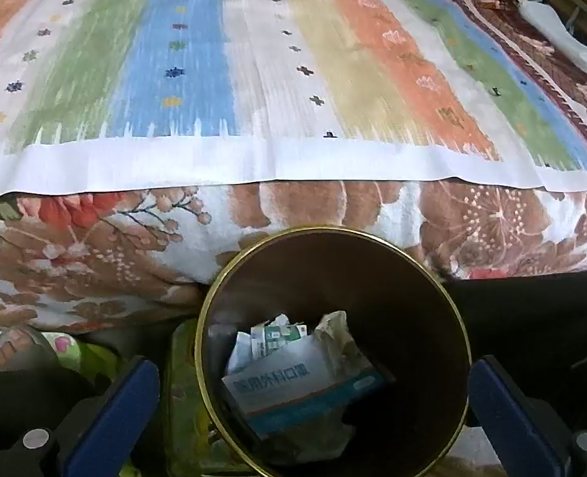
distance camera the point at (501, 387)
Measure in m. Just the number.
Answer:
0.083
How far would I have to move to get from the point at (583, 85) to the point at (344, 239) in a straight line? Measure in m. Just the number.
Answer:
0.858
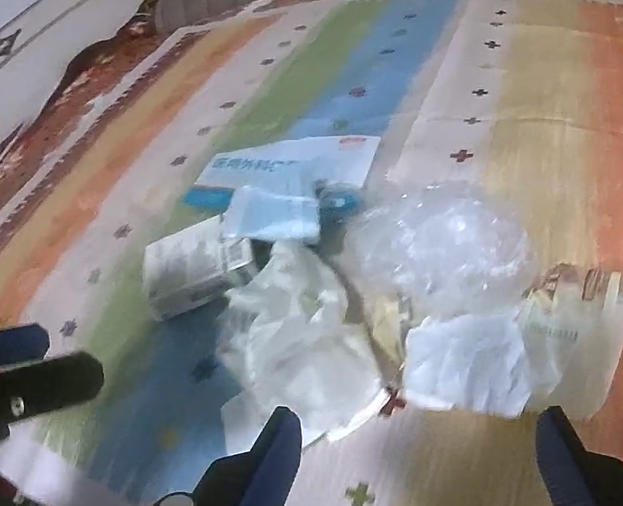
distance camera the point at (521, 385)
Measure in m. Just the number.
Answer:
0.196
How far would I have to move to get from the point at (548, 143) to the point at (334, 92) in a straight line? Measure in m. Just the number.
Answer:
0.267
